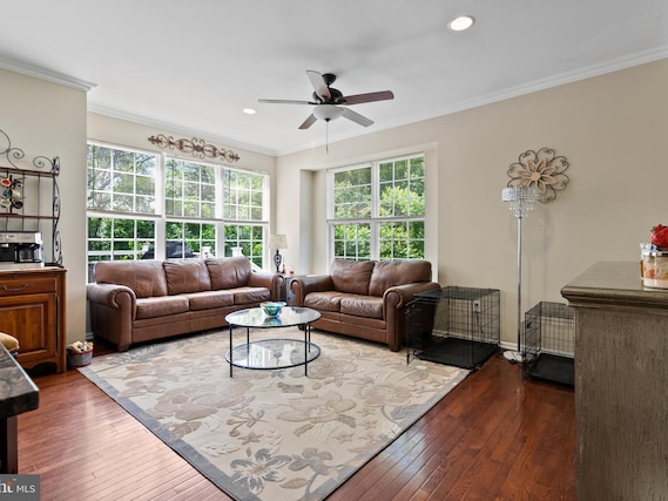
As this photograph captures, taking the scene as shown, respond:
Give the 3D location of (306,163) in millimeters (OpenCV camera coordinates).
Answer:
(-446, -1442, 5794)

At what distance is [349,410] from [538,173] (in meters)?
2.96

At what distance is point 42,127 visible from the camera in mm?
3390

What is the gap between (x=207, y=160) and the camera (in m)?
5.32

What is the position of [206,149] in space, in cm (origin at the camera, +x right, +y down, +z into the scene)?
(-193, -152, 527)

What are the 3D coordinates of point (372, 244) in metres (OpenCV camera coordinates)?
(0.59, -0.09, 5.29)

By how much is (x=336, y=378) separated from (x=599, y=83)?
3613 mm

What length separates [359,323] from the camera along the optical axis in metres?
3.93

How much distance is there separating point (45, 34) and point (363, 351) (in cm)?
390

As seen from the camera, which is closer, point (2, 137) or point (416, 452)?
point (416, 452)

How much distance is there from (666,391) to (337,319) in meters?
3.40

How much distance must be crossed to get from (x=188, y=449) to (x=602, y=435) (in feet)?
6.38

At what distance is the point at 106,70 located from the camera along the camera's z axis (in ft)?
11.0

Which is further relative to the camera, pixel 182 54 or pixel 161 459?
pixel 182 54

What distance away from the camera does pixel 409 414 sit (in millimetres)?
2353

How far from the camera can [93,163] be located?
4283mm

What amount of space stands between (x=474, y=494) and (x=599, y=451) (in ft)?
2.96

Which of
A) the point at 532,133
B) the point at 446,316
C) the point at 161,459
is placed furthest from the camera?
the point at 446,316

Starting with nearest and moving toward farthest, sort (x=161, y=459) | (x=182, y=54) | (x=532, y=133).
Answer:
(x=161, y=459) → (x=182, y=54) → (x=532, y=133)

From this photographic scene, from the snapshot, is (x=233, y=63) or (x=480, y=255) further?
(x=480, y=255)

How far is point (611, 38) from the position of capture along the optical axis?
9.12 feet

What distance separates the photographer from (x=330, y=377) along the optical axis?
9.72 feet

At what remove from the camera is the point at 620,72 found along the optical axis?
315cm
